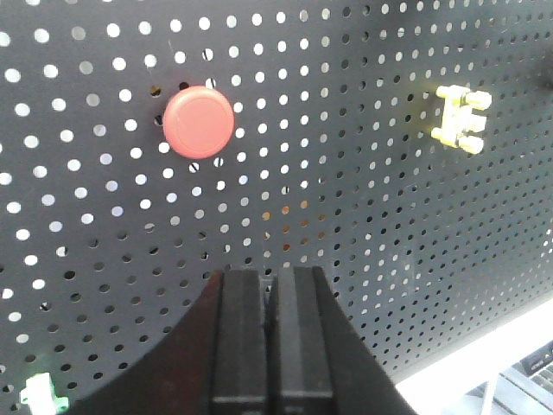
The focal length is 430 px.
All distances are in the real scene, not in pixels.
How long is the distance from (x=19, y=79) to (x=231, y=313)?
17.1 centimetres

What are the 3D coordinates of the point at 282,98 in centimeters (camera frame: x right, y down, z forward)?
(1.0, -5.7, 27.0)

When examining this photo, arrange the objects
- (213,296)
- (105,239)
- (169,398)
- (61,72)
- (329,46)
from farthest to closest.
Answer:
(329,46) > (105,239) > (61,72) > (213,296) > (169,398)

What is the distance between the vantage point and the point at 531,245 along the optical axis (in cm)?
49.5

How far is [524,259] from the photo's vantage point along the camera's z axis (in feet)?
1.638

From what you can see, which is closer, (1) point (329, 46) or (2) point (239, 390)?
(2) point (239, 390)

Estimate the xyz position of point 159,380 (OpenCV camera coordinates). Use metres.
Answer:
(-0.017, 0.030, 0.067)

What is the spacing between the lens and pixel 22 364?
0.249 metres

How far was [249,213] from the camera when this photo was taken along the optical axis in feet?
0.936

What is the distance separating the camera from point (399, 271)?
391mm

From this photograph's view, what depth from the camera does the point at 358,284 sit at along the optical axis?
1.209 feet

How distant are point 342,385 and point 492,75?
360mm

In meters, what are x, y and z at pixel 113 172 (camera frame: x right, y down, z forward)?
(-0.084, -0.009, 0.234)

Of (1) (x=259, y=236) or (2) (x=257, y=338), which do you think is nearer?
(2) (x=257, y=338)

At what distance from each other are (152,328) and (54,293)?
0.067 meters

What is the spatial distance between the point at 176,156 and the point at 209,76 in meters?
0.049

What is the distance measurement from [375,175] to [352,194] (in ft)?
0.080

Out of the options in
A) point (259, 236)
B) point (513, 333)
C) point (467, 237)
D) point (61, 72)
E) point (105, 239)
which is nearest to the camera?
point (61, 72)

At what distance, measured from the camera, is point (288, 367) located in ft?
0.246

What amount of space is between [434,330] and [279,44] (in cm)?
35.5

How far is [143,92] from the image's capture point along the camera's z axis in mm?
228

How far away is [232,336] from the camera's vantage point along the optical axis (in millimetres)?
84

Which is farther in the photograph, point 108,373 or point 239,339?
point 108,373
